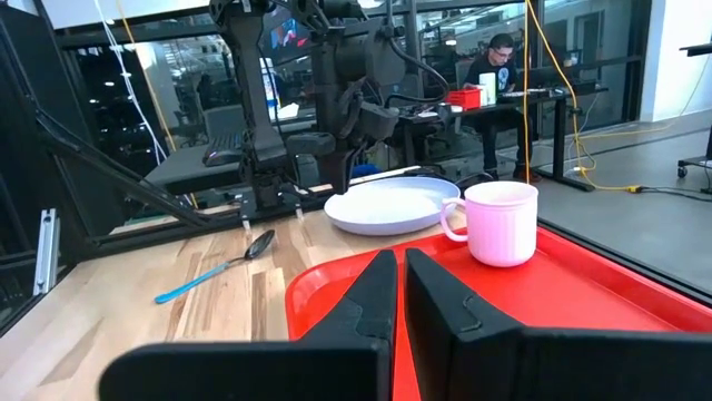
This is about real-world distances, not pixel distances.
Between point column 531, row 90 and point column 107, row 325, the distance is 3569 millimetres.
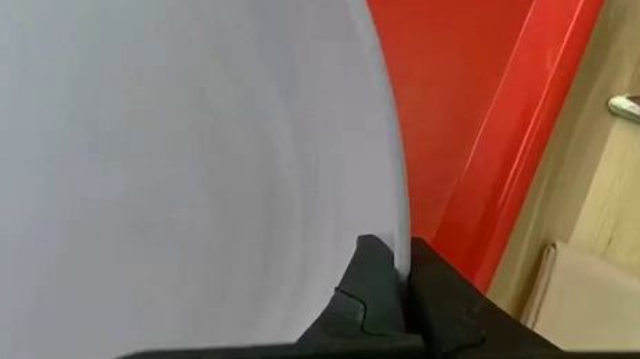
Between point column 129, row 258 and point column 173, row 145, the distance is 43 millimetres.
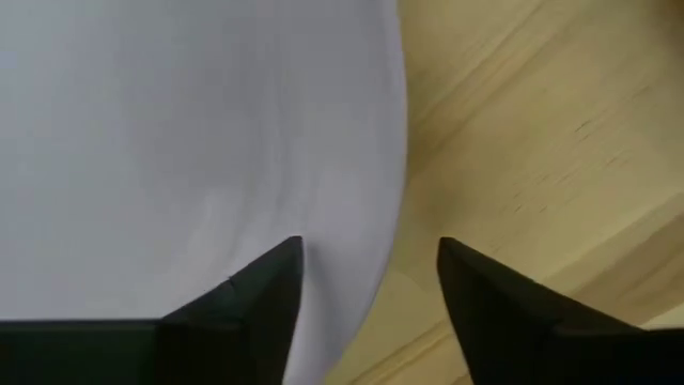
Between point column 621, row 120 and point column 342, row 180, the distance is 89 millimetres.
